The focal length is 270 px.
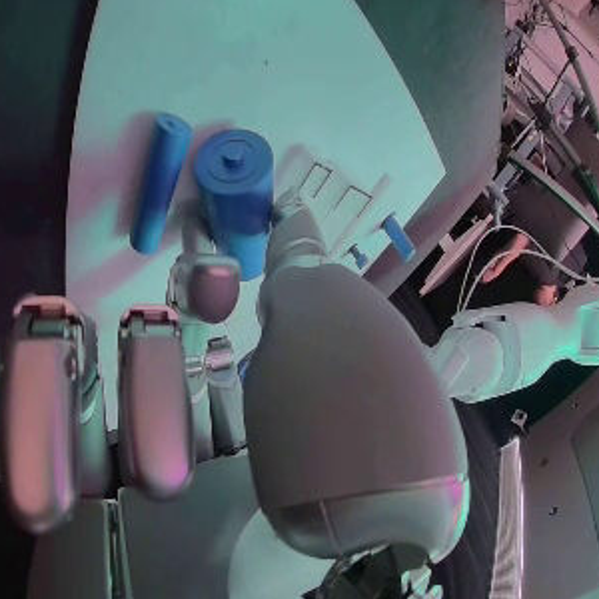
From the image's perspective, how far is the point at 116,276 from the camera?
122 millimetres

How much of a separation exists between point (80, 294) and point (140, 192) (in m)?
0.065

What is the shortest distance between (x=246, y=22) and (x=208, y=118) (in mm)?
36

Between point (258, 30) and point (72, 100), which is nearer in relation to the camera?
point (72, 100)

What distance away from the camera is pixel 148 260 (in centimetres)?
13.0

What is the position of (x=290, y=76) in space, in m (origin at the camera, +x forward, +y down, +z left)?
(0.108, -0.082, 0.002)

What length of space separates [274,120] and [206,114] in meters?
0.037

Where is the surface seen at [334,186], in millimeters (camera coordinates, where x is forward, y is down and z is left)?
(165, -57, -23)

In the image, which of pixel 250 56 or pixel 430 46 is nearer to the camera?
pixel 250 56

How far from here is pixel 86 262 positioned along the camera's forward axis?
0.336ft

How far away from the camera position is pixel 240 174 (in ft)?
0.338

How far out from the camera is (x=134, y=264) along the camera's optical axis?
0.410 ft

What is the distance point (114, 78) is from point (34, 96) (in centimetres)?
2.8

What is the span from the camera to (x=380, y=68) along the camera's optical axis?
137 millimetres

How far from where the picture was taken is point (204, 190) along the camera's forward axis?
0.337ft

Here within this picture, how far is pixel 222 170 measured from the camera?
102 mm

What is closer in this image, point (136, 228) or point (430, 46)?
point (136, 228)

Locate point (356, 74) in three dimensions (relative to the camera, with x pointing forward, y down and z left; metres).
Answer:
(0.130, -0.100, -0.035)

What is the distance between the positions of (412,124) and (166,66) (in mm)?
198

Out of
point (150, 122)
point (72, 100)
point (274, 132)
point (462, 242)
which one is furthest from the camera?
point (462, 242)

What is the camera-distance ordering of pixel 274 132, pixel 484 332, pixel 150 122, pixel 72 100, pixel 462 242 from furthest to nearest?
pixel 462 242 → pixel 484 332 → pixel 274 132 → pixel 150 122 → pixel 72 100

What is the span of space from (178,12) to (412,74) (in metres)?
0.162

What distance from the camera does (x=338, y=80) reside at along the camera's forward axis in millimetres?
126
